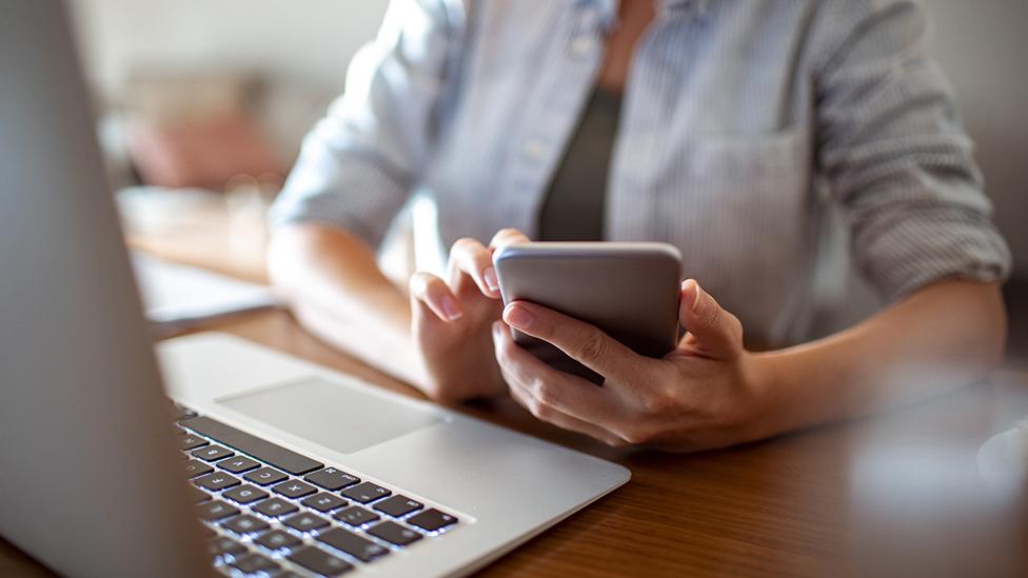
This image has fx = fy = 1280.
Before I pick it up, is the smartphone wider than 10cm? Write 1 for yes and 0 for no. 0
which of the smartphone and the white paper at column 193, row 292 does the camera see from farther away The white paper
